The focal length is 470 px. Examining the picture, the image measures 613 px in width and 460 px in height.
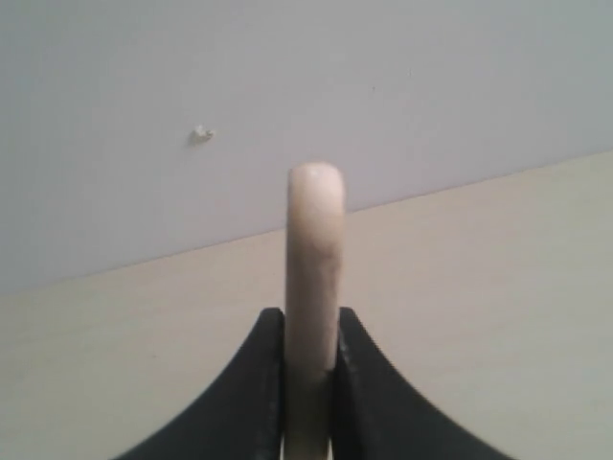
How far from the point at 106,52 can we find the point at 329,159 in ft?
0.746

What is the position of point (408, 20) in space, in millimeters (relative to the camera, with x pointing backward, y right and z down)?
(-418, 91, -168)

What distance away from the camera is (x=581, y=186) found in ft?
1.444

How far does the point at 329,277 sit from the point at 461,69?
1.335 ft

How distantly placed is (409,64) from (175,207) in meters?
0.275

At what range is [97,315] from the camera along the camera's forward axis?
0.463 metres

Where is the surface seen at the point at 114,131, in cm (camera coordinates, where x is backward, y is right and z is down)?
(-46.0, -18.5, -7.7)

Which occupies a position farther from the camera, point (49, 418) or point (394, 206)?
point (394, 206)

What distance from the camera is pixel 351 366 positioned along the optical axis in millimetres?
88

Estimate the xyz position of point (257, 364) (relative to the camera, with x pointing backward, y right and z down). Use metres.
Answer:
(-0.087, -0.009, 0.028)

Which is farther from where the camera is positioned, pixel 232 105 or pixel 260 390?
pixel 232 105

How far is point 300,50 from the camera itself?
42.8 centimetres

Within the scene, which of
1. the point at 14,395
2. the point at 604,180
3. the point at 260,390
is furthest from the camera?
the point at 604,180

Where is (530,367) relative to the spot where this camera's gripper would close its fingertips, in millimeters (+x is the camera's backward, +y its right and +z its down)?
(-171, 136, 61)

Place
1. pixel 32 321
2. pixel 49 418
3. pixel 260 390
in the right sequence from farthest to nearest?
pixel 32 321, pixel 49 418, pixel 260 390

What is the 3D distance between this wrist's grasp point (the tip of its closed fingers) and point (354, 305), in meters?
0.266

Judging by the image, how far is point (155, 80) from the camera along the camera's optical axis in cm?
43.8

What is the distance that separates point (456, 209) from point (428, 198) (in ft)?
0.120

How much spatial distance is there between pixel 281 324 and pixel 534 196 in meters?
0.409

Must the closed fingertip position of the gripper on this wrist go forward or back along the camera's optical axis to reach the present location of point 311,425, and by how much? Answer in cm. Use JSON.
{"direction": "back", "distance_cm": 2.7}

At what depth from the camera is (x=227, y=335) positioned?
0.388m

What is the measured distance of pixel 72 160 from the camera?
18.62 inches

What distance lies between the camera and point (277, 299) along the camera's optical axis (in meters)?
0.413

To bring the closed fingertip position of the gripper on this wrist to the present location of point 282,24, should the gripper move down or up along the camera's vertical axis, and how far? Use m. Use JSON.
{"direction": "up", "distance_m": 0.198}

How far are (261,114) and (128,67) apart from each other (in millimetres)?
126

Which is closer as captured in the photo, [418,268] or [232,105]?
[418,268]

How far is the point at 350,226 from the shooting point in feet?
1.591
